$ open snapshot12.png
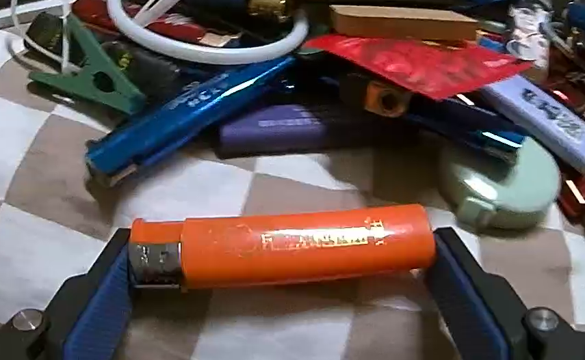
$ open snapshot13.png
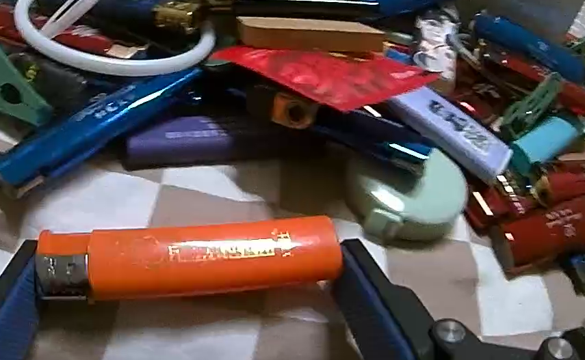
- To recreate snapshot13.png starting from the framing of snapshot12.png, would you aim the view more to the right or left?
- Right.
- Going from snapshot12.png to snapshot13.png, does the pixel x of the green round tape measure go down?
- Yes.
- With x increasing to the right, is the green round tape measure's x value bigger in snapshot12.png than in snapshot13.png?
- Yes.
